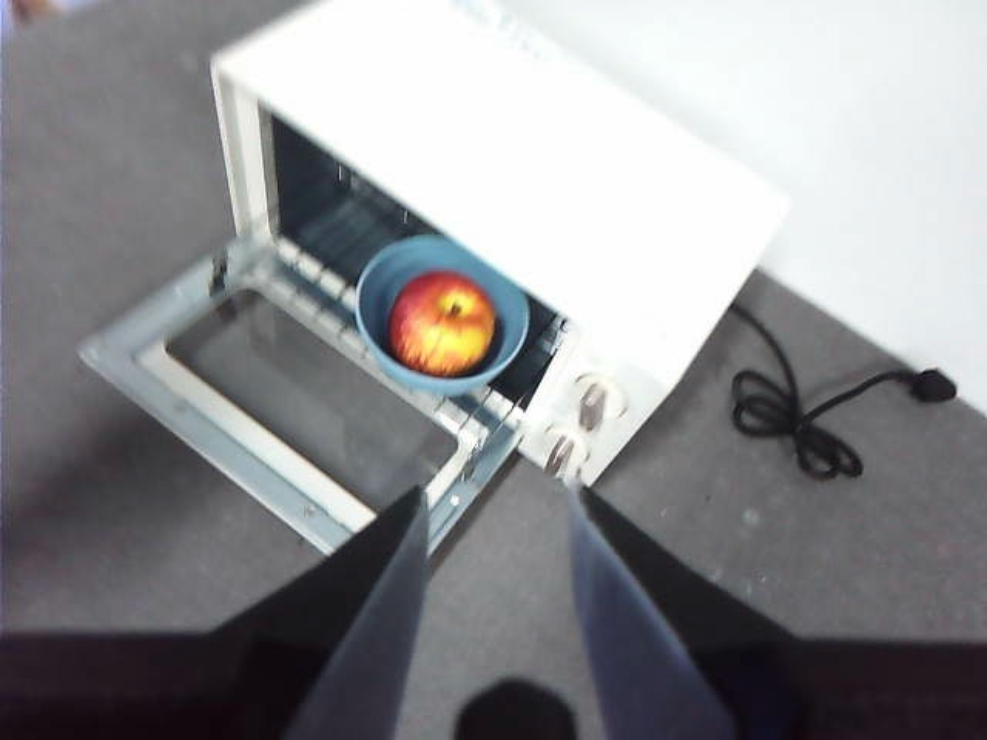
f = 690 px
How far would the fingers have to move in a straight line to touch the oven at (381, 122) in centimeters?
Answer: 37.1 cm
What's the distance between the gripper's fingertips and the blue bowl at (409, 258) in centimeters?
Answer: 37.8 cm
In a straight line, how far is the apple from the fingertips in centimeters?
Answer: 33.1 cm
